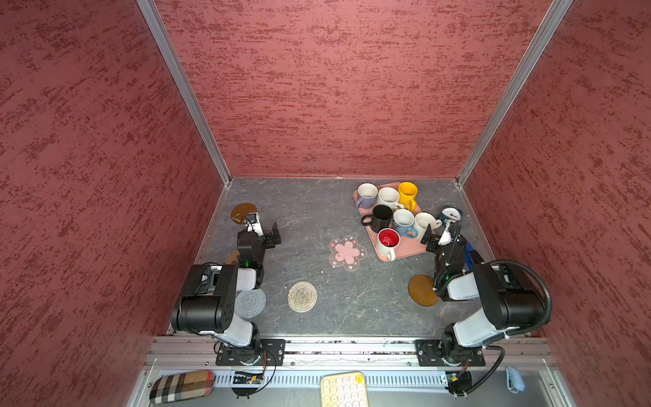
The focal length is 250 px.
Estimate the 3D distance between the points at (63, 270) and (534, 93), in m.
1.376
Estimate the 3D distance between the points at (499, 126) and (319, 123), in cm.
73.1
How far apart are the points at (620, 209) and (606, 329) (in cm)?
30.0
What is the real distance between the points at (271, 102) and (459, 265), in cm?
86.5
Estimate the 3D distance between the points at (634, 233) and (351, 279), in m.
0.742
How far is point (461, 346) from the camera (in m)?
0.644
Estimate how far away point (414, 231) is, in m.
0.953
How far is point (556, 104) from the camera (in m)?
0.741
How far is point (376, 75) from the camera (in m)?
0.866
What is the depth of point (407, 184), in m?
1.091
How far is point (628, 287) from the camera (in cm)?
56.1
